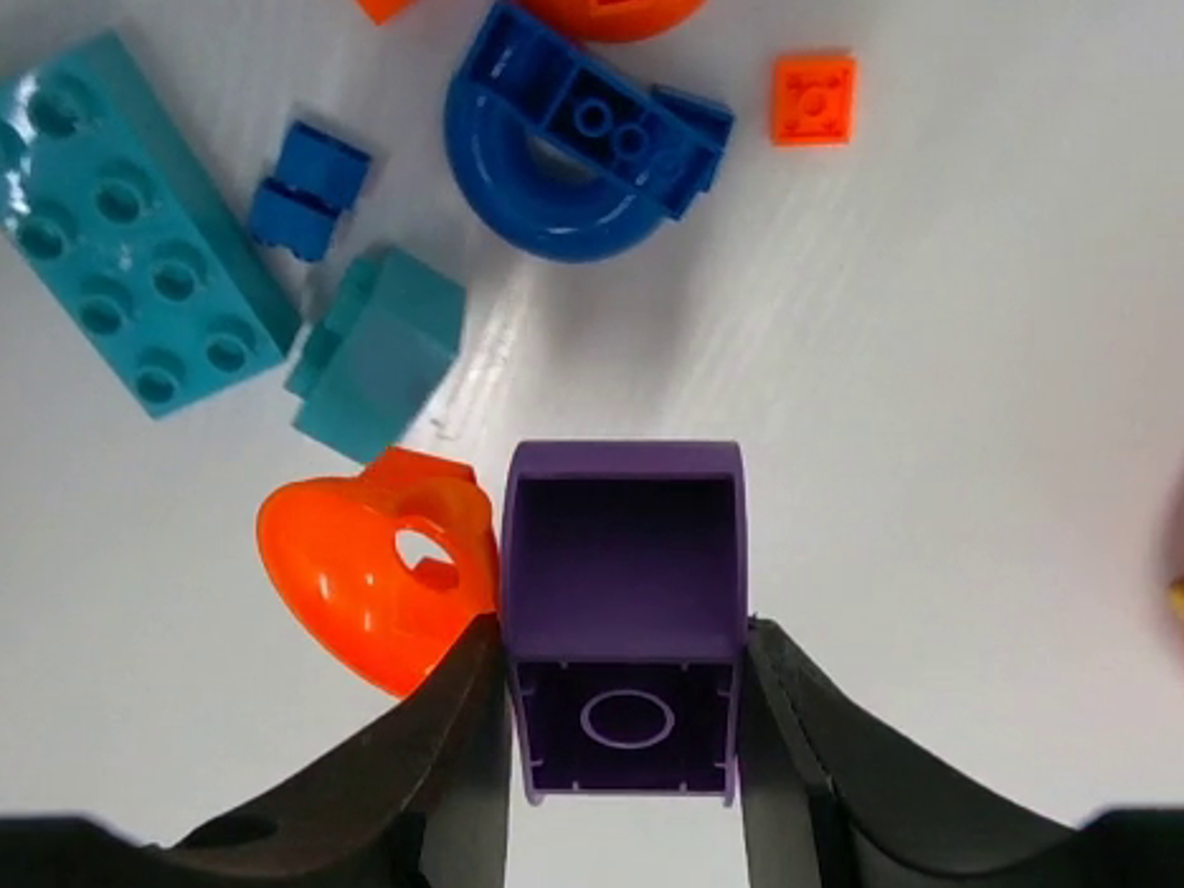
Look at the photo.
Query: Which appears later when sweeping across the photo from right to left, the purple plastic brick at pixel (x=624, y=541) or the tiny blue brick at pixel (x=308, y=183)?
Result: the tiny blue brick
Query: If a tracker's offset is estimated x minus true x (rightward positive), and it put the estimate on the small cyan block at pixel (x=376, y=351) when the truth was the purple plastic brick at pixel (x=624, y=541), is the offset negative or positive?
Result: negative
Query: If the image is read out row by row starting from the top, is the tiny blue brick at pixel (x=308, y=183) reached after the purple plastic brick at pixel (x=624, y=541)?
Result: no
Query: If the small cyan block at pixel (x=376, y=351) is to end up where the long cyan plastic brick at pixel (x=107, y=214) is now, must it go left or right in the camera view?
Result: left
